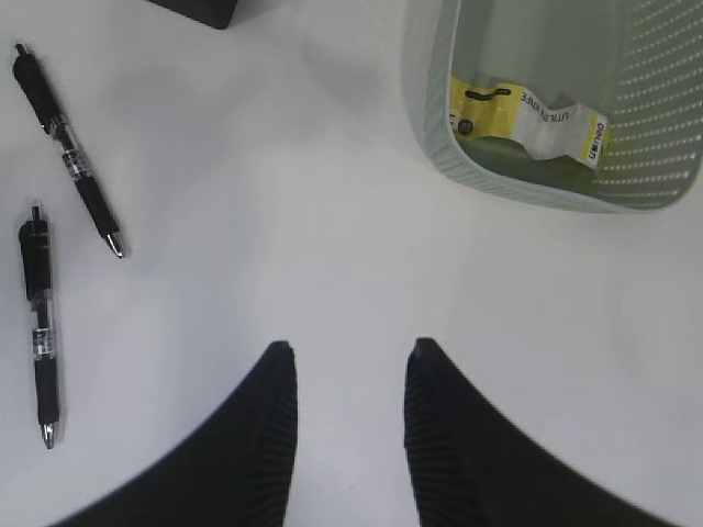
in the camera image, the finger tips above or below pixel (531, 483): Above
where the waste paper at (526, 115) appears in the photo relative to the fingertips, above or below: Above
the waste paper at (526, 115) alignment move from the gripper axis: Right by 12 centimetres, up by 0 centimetres
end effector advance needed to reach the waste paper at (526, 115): 26 centimetres
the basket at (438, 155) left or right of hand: Right
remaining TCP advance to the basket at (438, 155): 22 centimetres
